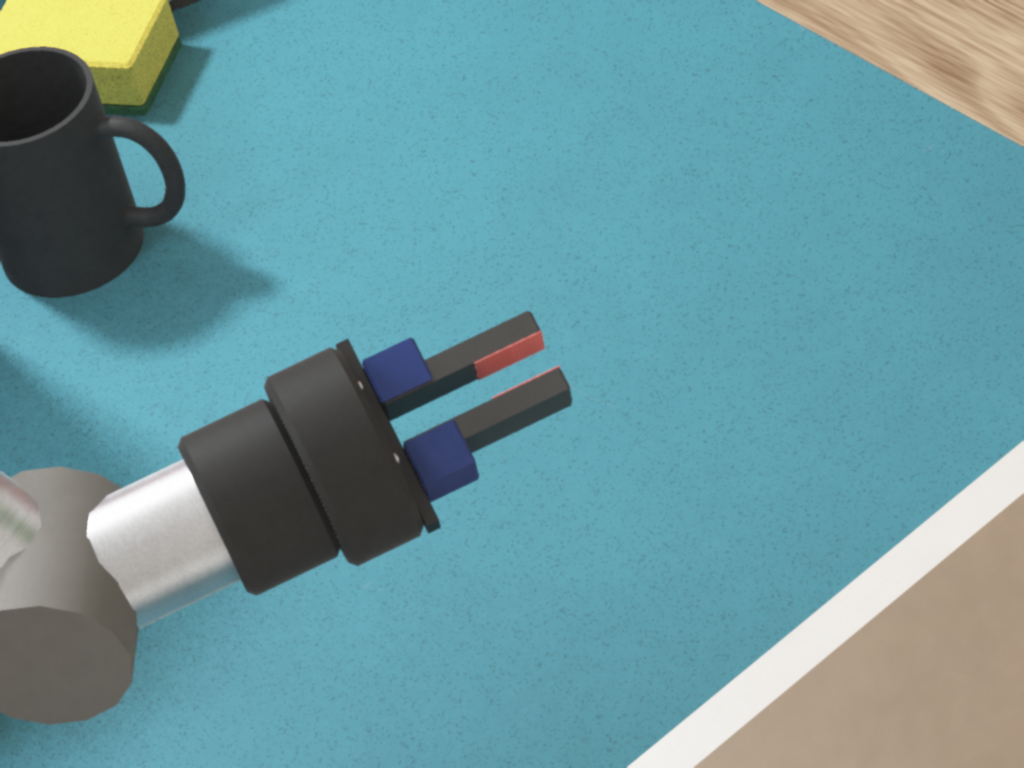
| the mug at x=70, y=177 range from camera | 2.04 meters. |
| nearest to cam (the point at x=29, y=682|the point at x=549, y=175) | The point at x=29, y=682. |
| 3D distance between the mug at x=70, y=177 and the point at x=29, y=682 | 0.41 meters. |
| far object the point at x=35, y=126 vs the point at x=246, y=480 | The point at x=35, y=126. |
| extra depth of the point at x=162, y=460 over the point at x=96, y=635 | 0.32 meters. |
| direct distance the point at x=96, y=635–the point at x=549, y=175 | 0.49 meters. |
| camera-to-point at x=53, y=278 distance | 2.08 meters. |
| distance the point at x=53, y=278 to the point at x=35, y=126 | 0.08 meters. |
